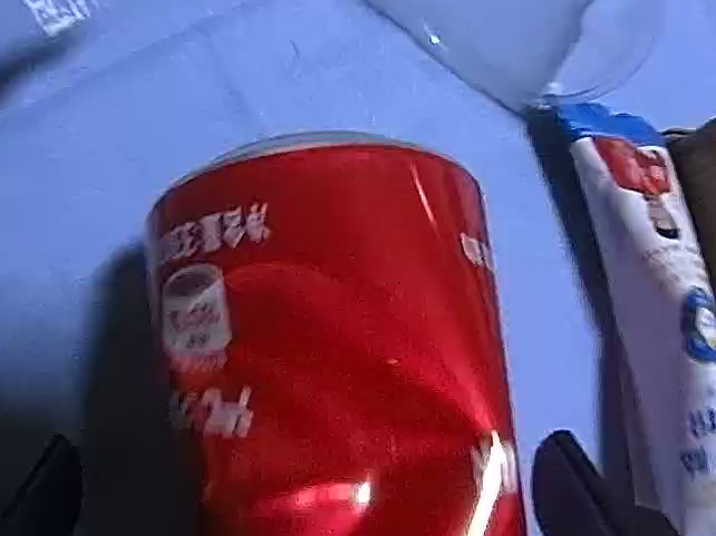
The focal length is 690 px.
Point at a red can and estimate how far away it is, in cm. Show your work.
Location: (321, 273)
Endpoints: (200, 492), (517, 462)
Size in the image = sqrt((517 - 200)**2 + (492 - 462)**2) = 318 px
True size ~ 4.5 cm
Distance = focal length * true size / size in the image = 690 * 4.5 / 318 = 9.8 cm
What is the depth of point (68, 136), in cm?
16.8
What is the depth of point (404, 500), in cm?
8.6
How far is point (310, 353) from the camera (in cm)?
9.3
